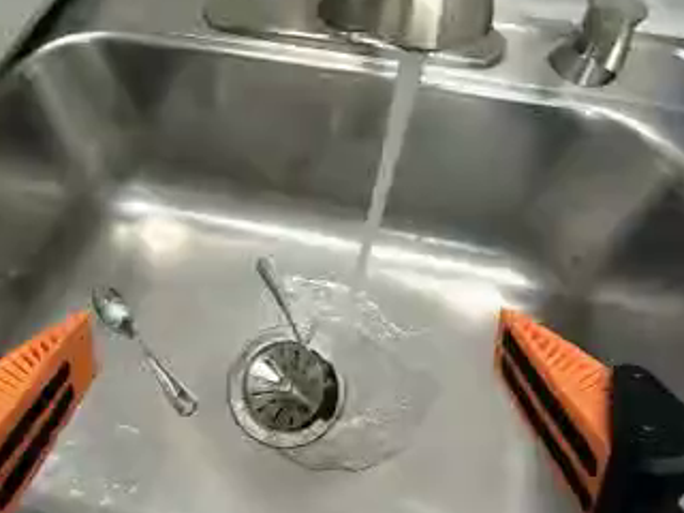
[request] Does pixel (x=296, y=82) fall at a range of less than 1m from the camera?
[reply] yes
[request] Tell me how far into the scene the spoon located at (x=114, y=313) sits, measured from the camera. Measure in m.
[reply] 0.50m
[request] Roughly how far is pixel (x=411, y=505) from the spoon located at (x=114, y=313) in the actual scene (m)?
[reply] 0.33m
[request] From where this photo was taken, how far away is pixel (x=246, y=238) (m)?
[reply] 0.55m
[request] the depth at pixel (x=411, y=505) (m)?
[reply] 0.47m
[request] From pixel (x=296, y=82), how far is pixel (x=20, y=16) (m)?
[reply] 0.25m
